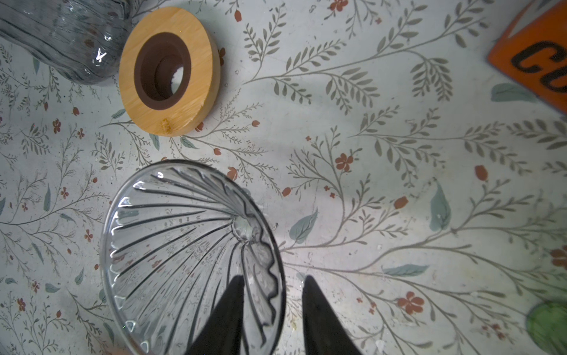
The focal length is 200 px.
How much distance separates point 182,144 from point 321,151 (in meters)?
0.13

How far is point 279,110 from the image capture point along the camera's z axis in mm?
168

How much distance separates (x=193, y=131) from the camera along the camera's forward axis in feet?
0.63

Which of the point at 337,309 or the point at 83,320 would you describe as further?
the point at 83,320

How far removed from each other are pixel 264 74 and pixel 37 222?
35.7 centimetres

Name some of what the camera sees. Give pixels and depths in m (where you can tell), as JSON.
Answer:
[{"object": "brown insert", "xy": [168, 70], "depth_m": 0.190}, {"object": "cone", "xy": [184, 245]}]

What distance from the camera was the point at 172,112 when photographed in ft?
0.55

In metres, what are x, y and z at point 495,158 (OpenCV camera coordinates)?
(0.143, -0.009, 0.128)

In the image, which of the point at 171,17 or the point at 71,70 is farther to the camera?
the point at 71,70

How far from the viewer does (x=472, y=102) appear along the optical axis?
13.0 centimetres

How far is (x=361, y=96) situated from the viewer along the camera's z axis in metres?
0.15

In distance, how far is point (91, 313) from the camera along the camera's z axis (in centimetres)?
24.3

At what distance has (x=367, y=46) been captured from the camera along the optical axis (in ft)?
0.48

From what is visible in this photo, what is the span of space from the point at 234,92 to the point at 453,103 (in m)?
0.17

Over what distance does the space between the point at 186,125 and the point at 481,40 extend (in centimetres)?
21.3

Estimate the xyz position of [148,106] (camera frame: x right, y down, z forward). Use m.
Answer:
(-0.108, -0.054, 0.173)

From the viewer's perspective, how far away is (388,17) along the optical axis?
14.2 centimetres
